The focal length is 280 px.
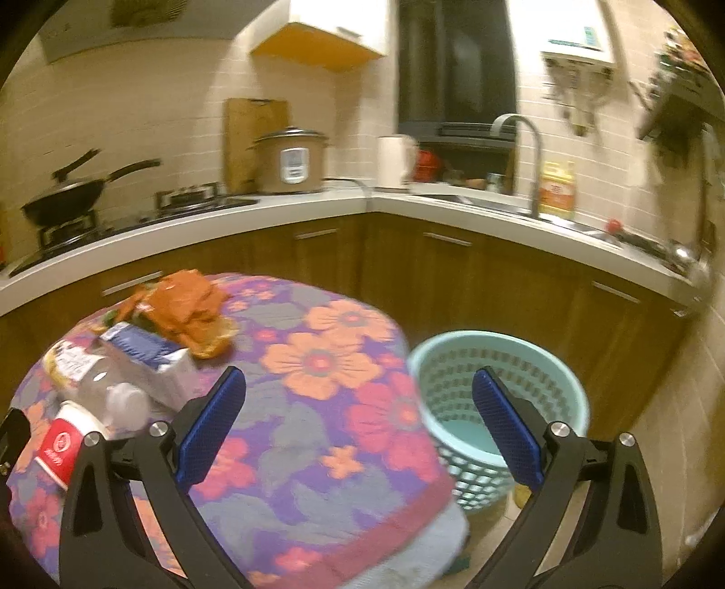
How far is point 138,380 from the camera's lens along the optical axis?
0.653ft

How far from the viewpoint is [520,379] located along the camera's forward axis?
0.41 metres

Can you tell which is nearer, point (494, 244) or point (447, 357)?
point (447, 357)

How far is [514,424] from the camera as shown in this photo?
0.237ft

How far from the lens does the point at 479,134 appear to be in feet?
3.65

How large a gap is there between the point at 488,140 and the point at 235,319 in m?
1.31

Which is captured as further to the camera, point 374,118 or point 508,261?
point 374,118

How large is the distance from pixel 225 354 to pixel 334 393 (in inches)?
5.58

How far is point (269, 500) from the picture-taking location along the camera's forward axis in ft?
0.48

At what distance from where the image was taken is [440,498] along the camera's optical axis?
0.525 feet

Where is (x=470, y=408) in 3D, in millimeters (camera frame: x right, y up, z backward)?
(209, -221, -479)

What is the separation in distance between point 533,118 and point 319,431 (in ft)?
4.39

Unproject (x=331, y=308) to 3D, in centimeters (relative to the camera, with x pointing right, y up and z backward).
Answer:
(-4.2, -2.0, -39.1)

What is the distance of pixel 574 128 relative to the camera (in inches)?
29.36

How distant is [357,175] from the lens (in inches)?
52.49

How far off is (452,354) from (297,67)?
142.4cm

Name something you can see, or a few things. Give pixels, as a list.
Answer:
- perforated turquoise plastic basket (494, 363)

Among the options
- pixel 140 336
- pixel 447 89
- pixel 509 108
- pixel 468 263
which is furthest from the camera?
pixel 447 89
